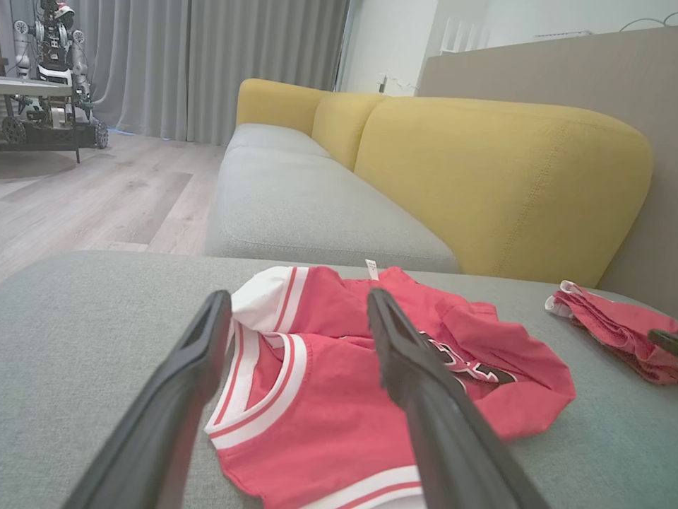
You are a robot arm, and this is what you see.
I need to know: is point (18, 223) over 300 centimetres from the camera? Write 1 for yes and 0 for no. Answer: 0
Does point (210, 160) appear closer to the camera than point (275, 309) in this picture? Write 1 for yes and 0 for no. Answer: 0
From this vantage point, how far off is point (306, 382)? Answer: 25.4 centimetres
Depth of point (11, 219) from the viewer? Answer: 114.3 centimetres
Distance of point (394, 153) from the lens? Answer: 125.6 centimetres
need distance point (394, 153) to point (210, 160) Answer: 184.5 centimetres
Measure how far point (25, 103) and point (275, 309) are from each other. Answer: 279.3 centimetres
